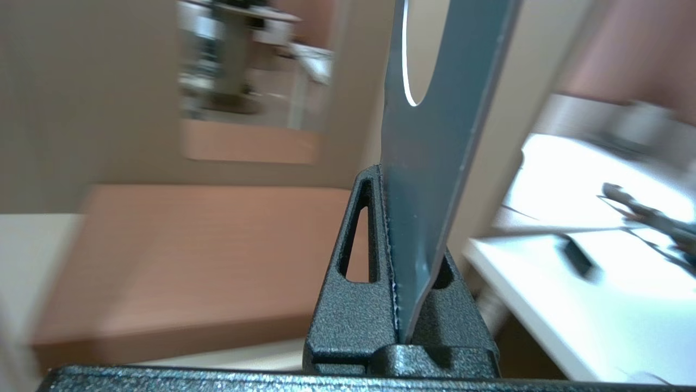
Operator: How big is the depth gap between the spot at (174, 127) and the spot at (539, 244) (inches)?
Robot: Around 6.2 inches.
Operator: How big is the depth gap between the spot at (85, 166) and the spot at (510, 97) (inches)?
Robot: Around 10.7 inches.
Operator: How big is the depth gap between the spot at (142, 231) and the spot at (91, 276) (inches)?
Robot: Around 4.6 inches.
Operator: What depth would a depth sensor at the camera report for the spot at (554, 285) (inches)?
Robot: Around 23.1 inches.
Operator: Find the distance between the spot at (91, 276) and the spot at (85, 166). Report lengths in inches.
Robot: Around 13.5 inches.
